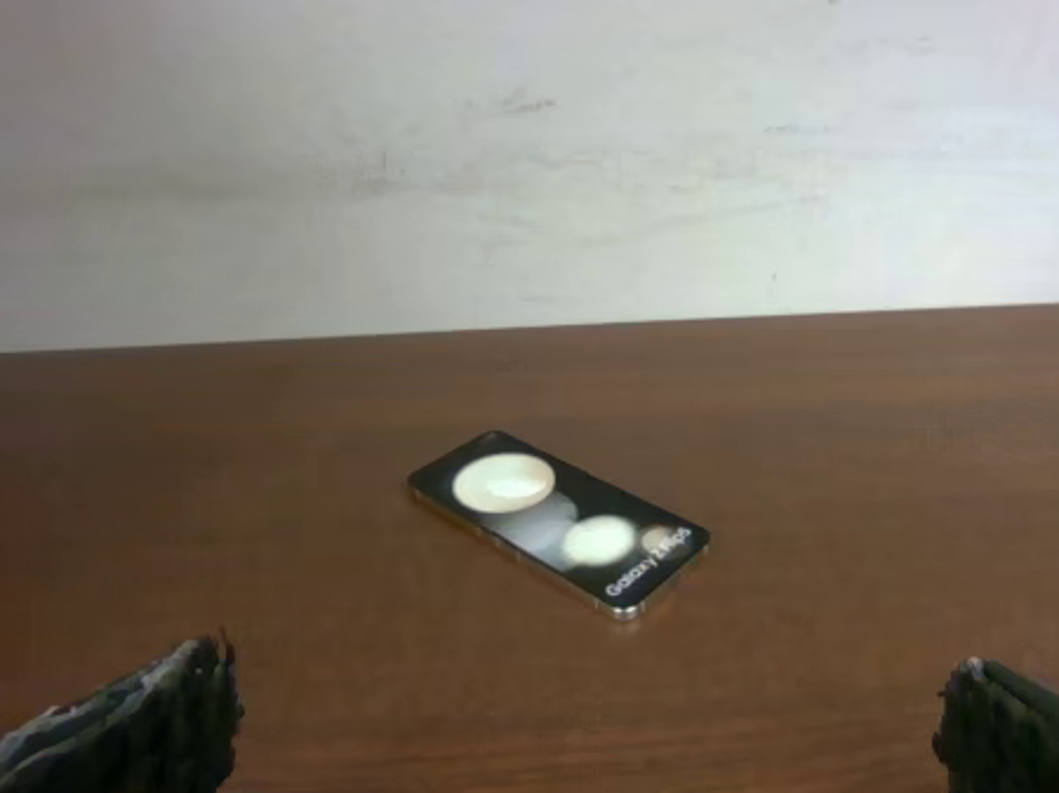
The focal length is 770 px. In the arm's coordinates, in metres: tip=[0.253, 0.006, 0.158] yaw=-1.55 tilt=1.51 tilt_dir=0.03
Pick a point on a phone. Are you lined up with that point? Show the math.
Phone: at (594, 532)
Going straight down, the gripper lands: below the picture
Error right in the picture ≈ -0.016 m
Error up in the picture ≈ 0.239 m
Picture right, in the arm's axes = (cos(yaw), sin(yaw)) = (cos(-1.55), sin(-1.55)) = (0.021, -1.000)
Picture up, in the arm's axes = (-sin(yaw), cos(yaw)) = (1.000, 0.021)
Move = error right · picture right + error up · picture up = -0.016 · (0.021, -1.000) + 0.239 · (1.000, 0.021) = (0.239, 0.021) m
New position = tip + move = (0.253, 0.006) + (0.239, 0.021) = (0.492, 0.027) m
Length of the move = √(0.239² + 0.021²) = 0.240 m
Lined up (within 0.02 m)? 0.240 ≥ 0.02, so no
